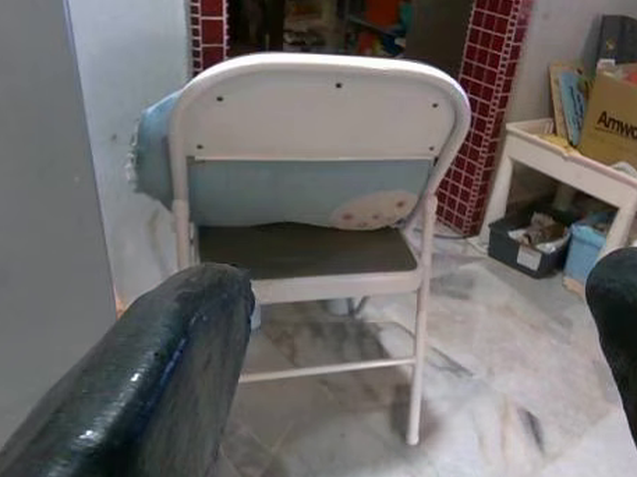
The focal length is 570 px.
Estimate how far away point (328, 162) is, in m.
0.87
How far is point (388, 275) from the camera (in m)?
0.96
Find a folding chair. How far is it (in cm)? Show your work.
Position in the image: (314, 188)
Opposite edges: (172, 213), (432, 256)
Apparent size = sqrt((432 - 172)^2 + (256 - 213)^2) = 264 px
Actual size ≈ 43.7 cm
Distance = focal length * actual size / apparent size = 570 * 43.7 / 264 = 94.4 cm
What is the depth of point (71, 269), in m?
0.70
